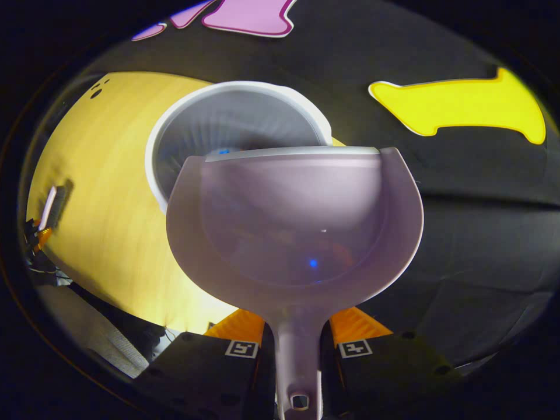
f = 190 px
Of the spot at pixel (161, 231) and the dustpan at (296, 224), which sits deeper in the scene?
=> The spot at pixel (161, 231), it's more distant.
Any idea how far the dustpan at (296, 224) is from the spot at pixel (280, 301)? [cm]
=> Looks like 7.9 centimeters.
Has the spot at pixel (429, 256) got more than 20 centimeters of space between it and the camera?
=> yes
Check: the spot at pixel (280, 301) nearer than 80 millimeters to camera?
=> no
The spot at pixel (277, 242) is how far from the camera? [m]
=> 0.166 meters.
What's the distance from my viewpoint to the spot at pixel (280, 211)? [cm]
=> 17.1 centimeters, roughly.
